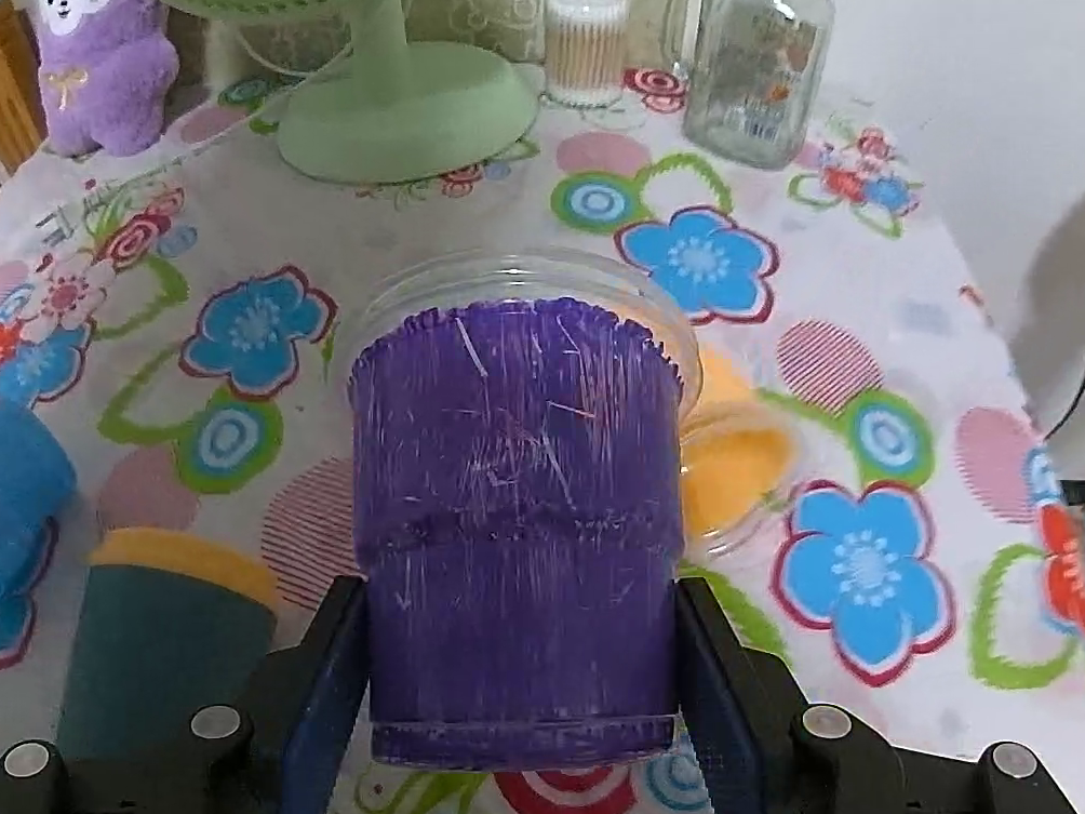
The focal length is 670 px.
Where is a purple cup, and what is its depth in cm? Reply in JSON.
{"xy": [521, 394], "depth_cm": 10.0}
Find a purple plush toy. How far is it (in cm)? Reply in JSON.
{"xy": [106, 57], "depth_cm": 35.2}
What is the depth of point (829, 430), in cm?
26.1
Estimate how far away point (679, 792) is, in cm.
18.3
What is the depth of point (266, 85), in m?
0.45
